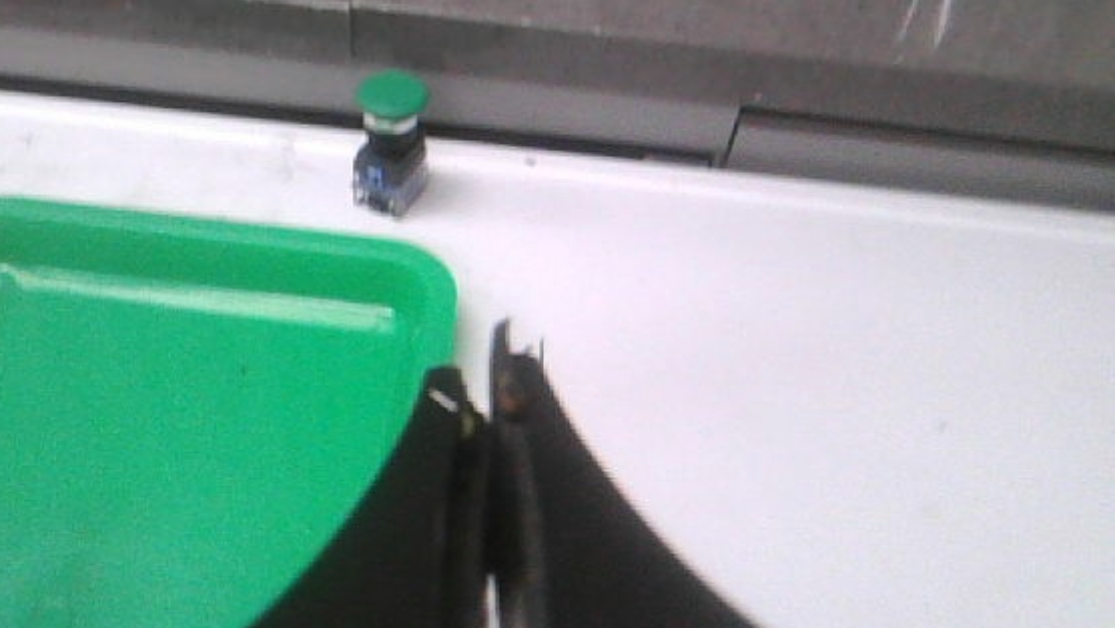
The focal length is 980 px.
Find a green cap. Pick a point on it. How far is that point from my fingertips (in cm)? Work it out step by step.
Where the fingertips would meet: pixel (492, 440), depth ≈ 11.7 cm
Green cap: pixel (390, 93), depth ≈ 51.3 cm
Ahead = object depth - fingertip depth = 51.3 - 11.7 = 39.6 cm
Right of the fingertips ≈ -4.3 cm
Down from the fingertips ≈ -7.1 cm
Distance = sqrt(ahead^2 + right^2 + down^2) = sqrt(39.6^2 + (-4.3)^2 + (-7.1)^2) = 40.5 cm
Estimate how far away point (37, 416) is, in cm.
43.4
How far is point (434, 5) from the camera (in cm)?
54.3
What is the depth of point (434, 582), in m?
0.071
